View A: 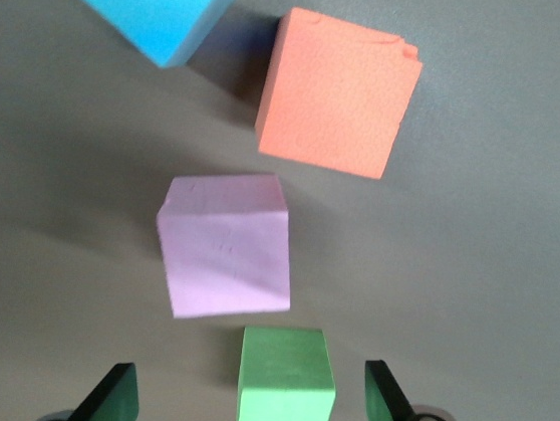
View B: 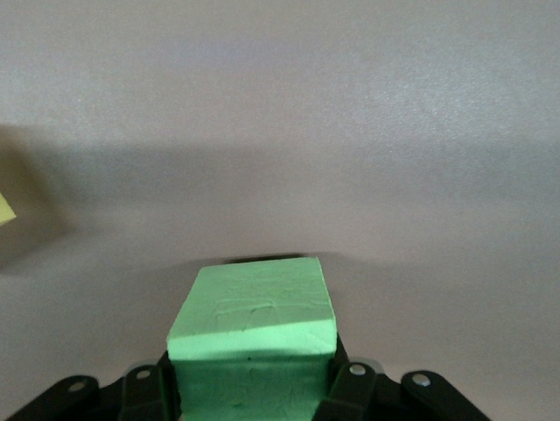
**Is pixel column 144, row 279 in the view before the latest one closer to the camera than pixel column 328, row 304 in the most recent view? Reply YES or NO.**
NO

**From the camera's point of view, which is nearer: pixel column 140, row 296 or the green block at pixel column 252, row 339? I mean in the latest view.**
green block at pixel column 252, row 339

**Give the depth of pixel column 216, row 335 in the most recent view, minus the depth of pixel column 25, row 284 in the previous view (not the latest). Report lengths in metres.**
-0.141

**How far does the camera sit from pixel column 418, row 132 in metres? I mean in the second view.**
0.171

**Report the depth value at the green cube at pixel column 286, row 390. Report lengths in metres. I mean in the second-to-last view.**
0.240

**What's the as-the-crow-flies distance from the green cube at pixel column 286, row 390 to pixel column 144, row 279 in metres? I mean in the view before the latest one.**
0.119

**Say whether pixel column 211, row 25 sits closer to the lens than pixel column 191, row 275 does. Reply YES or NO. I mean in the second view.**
YES

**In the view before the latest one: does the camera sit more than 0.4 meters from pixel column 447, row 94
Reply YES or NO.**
NO

